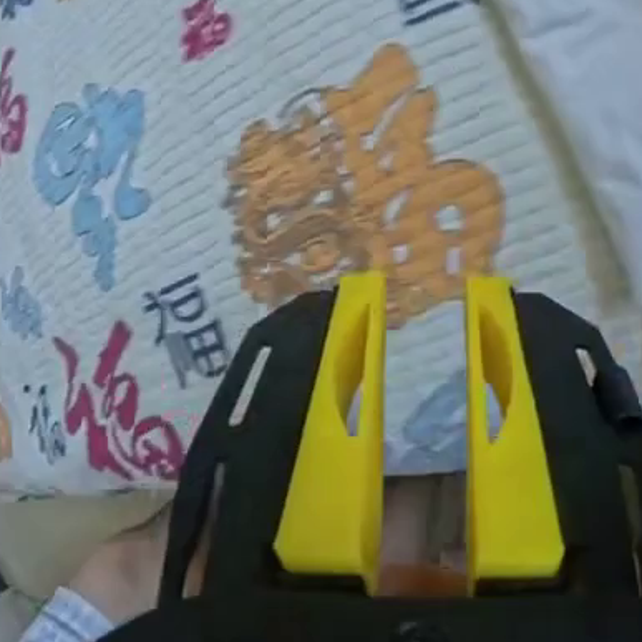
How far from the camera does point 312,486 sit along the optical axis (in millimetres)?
72

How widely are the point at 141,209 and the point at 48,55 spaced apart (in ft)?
0.557

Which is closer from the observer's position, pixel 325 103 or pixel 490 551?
pixel 490 551

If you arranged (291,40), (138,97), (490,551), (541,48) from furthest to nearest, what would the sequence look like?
(138,97), (291,40), (541,48), (490,551)

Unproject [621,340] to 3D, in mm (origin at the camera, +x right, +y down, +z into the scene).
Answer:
(157, 13, 211)

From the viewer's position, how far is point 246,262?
28.4 centimetres

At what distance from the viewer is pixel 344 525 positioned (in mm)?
66

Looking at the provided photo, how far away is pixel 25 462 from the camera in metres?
0.502

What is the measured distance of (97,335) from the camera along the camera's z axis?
363 millimetres

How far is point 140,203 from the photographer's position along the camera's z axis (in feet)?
1.005

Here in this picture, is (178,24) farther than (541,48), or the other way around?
(178,24)

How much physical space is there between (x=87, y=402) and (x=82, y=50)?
0.939ft

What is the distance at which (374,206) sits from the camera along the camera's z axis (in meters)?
0.243

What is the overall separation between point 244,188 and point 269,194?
0.70 inches

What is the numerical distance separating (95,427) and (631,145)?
455 mm

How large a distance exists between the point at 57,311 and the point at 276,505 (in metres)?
0.382

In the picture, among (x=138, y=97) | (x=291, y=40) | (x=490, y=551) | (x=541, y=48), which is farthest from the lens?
(x=138, y=97)

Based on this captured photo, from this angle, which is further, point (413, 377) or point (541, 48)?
point (413, 377)

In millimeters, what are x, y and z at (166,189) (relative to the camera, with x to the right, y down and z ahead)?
(-103, -83, 294)

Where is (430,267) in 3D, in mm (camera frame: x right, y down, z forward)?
(58, -28, 241)

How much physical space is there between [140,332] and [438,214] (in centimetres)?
23.2

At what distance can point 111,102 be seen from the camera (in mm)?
296

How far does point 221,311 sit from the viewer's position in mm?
302
